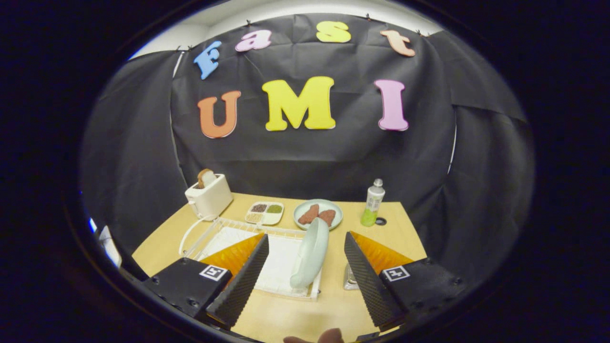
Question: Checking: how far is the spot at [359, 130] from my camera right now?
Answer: 699 millimetres

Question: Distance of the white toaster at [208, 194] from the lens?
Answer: 554 millimetres

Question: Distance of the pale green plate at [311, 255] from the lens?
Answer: 242 millimetres

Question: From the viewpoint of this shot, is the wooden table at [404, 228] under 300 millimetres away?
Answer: no

